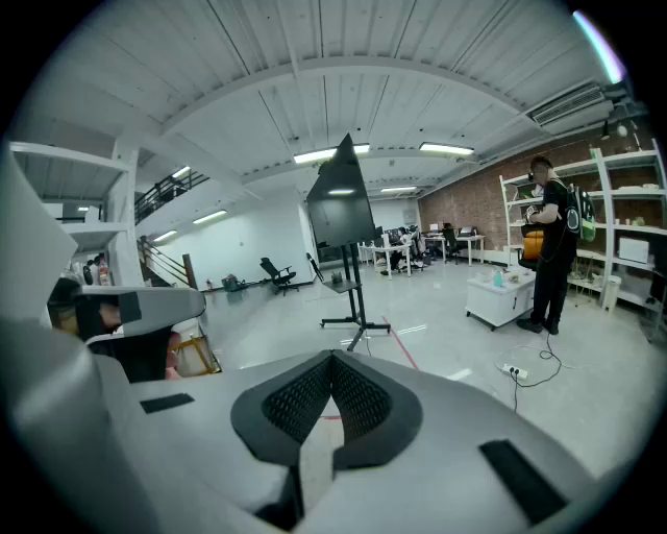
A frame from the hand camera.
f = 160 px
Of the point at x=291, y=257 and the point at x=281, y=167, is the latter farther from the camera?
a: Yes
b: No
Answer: b
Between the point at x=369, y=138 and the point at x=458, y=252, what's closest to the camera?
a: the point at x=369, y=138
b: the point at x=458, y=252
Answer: a
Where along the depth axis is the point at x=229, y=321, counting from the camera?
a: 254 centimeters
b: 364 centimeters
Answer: a
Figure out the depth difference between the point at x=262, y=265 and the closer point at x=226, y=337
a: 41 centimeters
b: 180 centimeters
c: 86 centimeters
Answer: b
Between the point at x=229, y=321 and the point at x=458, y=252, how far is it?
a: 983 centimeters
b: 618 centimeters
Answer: b
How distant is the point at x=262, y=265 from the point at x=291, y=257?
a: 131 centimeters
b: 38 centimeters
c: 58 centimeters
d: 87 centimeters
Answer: d
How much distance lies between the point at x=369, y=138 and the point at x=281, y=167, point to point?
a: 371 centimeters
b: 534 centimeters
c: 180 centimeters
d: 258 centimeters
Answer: c
